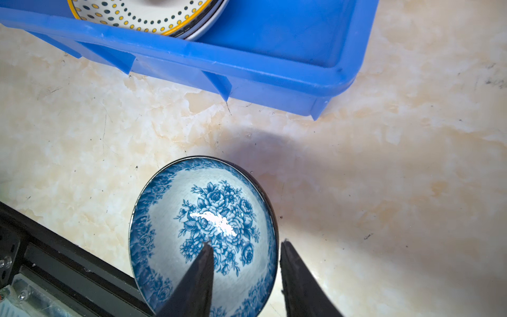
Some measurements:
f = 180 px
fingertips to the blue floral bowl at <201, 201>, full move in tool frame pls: Left 4.0 centimetres, down 2.8 centimetres, forward 6.7 centimetres
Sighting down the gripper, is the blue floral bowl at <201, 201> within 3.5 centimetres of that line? No
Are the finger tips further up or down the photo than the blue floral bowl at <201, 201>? Down
